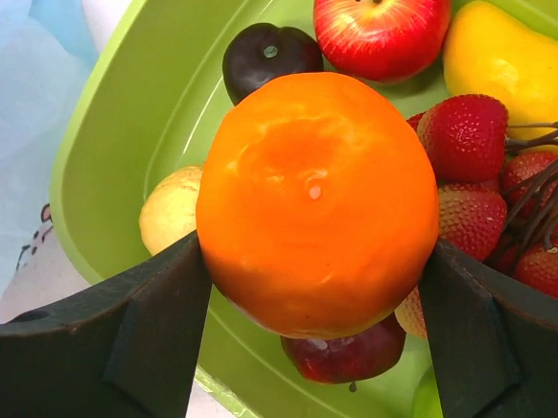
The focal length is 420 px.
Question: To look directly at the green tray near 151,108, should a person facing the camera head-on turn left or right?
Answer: right

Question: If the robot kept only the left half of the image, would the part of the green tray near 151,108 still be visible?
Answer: yes

